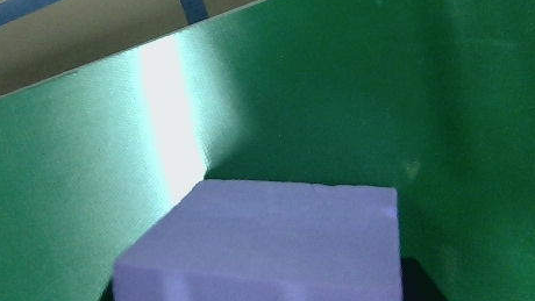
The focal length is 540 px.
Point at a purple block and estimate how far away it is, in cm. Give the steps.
Pixel: (258, 273)
Opposite edges: (114, 273), (399, 273)
Apparent size = 399 - 114 = 285 px
Real size ≈ 6.4 cm
Depth = focal length × real size / apparent size = 540 × 6.4 / 285 = 12.1 cm
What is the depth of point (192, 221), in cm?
14.7
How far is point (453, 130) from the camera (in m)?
0.16
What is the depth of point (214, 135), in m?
0.18
